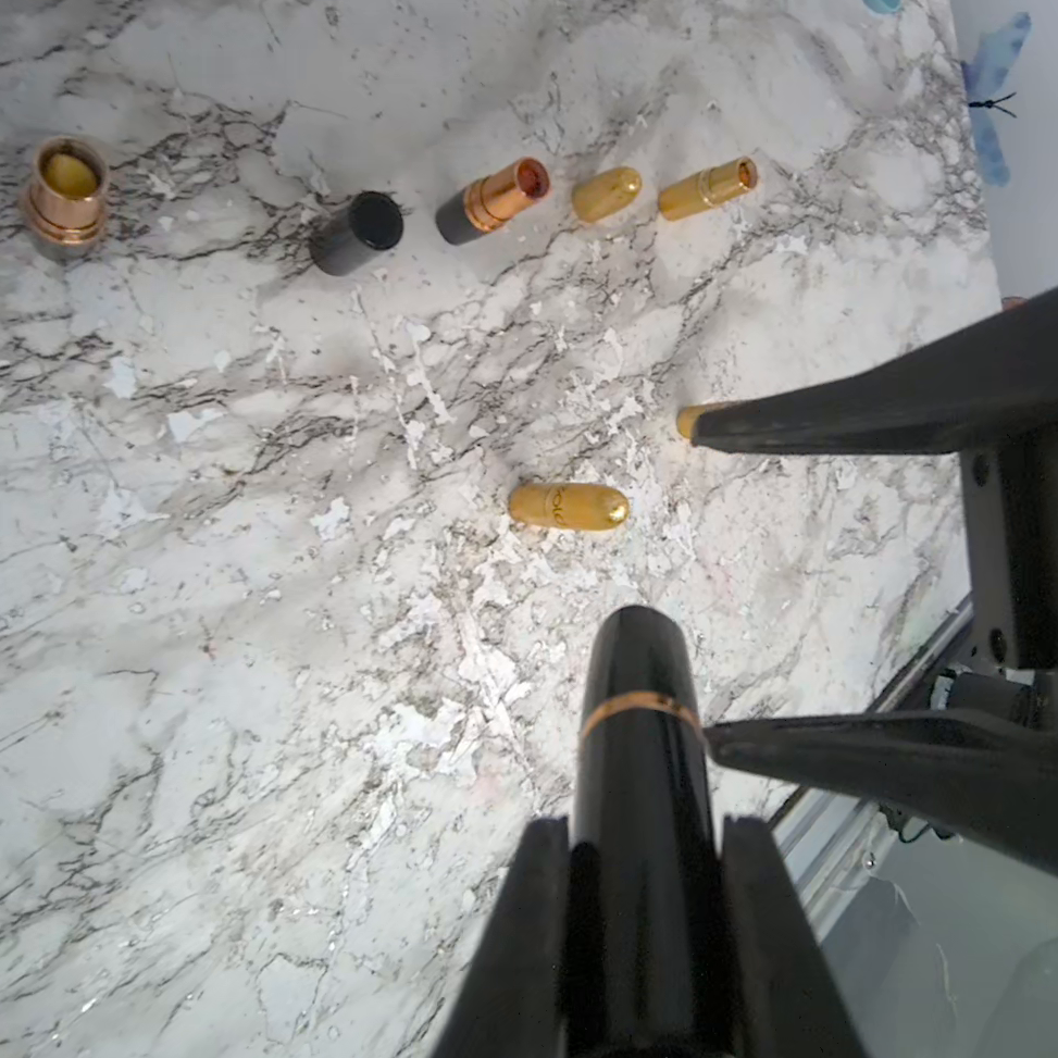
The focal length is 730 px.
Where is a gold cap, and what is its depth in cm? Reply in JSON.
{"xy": [718, 185], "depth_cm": 37.3}
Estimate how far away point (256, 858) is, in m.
0.27
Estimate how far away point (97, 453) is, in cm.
24.3
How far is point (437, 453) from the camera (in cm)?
32.0
